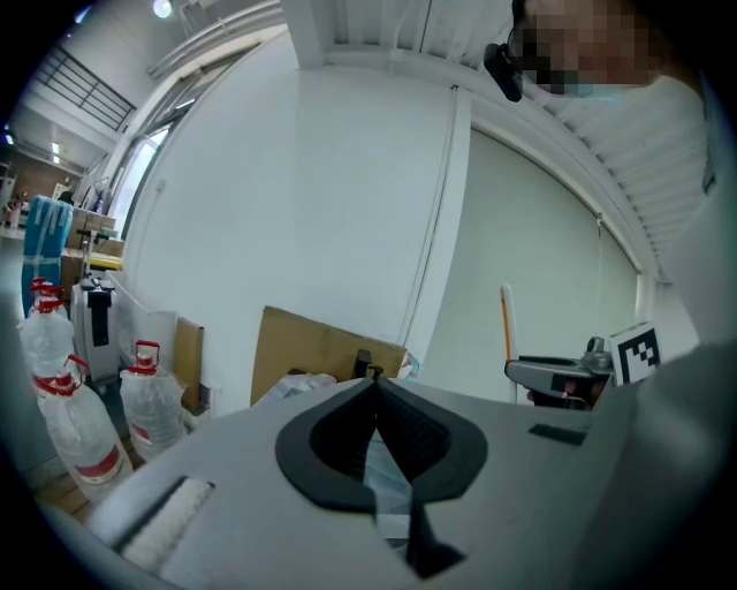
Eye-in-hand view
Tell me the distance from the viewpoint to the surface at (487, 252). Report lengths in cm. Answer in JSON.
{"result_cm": 88.0}
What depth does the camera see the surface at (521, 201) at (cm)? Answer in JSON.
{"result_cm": 88.3}
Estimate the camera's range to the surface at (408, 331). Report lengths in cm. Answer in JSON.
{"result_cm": 68.5}
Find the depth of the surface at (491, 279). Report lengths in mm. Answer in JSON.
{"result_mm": 878}
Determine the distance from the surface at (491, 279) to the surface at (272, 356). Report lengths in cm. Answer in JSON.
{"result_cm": 118.4}
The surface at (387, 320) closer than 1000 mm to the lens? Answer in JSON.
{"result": true}
